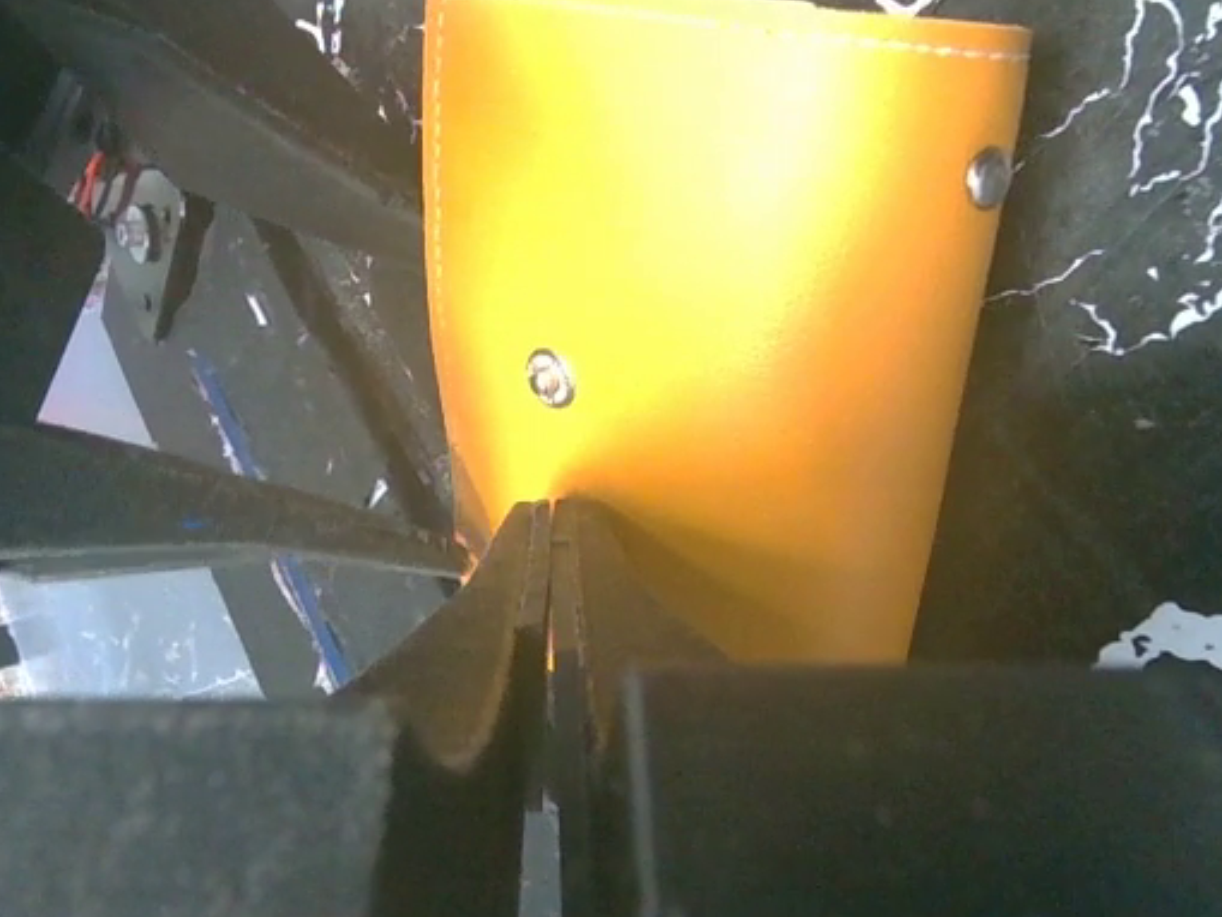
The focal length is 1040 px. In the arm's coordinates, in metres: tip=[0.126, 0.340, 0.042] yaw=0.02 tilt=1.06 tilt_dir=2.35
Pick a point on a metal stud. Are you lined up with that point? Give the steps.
Metal stud: pixel (987, 181)
Spot straight below the gripper: (707, 479)
Gap right in the picture ≈ 0.052 m
Gap up in the picture ≈ 0.048 m
Picture right, in the arm's axes = (cos(yaw), sin(yaw)) = (cos(0.02), sin(0.02)) = (1.000, 0.020)
Picture up, in the arm's axes = (-sin(yaw), cos(yaw)) = (-0.020, 1.000)
Move = gap right × picture right + gap up × picture up = 0.052 × (1.000, 0.020) + 0.048 × (-0.020, 1.000) = (0.051, 0.049) m
Goal = tip + move = (0.126, 0.340) + (0.051, 0.049) = (0.177, 0.389) m
Length of the move = √(0.051² + 0.049²) = 0.071 m
Lined up (within 0.02 m)? 0.071 ≥ 0.02, so no
